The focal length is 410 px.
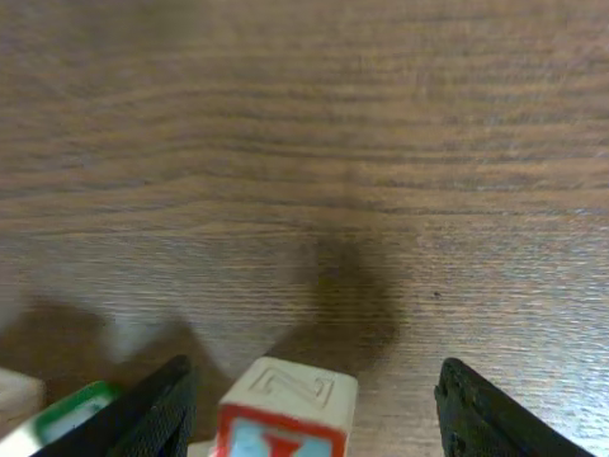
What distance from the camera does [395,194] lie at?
11.7cm

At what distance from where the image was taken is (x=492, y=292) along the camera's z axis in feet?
0.368

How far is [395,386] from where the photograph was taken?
4.62 inches

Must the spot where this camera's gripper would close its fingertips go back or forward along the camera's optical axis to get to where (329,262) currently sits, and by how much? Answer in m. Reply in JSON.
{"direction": "forward", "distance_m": 0.026}

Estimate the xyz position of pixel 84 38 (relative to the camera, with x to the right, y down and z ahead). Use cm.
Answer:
(-7.2, -6.2, 13.6)

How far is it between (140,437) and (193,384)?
2.8 cm

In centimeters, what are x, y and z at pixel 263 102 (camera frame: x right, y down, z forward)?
(-1.2, -3.8, 12.4)

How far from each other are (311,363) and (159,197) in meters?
0.070

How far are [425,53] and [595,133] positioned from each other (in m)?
0.050

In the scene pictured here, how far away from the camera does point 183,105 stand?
129 mm

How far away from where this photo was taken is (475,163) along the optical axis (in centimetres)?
11.3

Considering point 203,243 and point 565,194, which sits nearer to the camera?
point 565,194

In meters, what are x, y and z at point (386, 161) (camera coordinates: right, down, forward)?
(0.023, -0.019, 0.117)

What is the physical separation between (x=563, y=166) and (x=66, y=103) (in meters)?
0.154

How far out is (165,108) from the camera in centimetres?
13.1

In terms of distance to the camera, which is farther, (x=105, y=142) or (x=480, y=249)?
(x=105, y=142)

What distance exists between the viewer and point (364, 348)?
119 millimetres

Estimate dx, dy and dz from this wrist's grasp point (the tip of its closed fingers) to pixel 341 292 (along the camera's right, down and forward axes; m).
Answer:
(0.009, -0.016, 0.025)

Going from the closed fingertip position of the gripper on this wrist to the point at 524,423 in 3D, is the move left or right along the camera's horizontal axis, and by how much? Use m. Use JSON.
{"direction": "right", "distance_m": 0.032}

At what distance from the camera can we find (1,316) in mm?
143

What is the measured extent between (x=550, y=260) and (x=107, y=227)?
0.437ft

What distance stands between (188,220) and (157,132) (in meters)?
0.030

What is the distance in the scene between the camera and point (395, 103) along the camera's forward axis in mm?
117

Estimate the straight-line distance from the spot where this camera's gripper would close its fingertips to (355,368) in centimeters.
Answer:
2.9

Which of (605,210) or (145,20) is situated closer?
(605,210)
